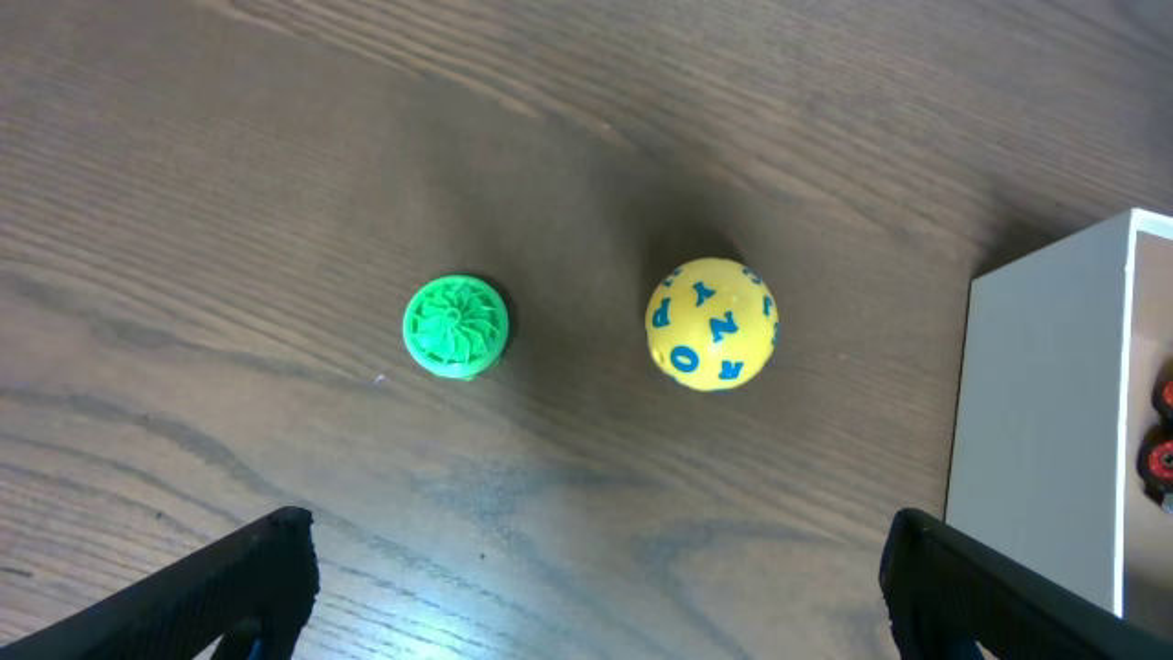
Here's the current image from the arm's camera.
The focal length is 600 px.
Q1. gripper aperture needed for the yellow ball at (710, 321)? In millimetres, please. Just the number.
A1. 61

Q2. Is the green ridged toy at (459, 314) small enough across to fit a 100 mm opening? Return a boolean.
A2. true

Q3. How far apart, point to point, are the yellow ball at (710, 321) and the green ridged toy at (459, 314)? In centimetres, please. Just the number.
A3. 12.1

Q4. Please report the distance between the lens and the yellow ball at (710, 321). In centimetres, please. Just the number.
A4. 26.7

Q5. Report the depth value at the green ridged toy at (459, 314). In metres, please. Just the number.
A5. 0.293

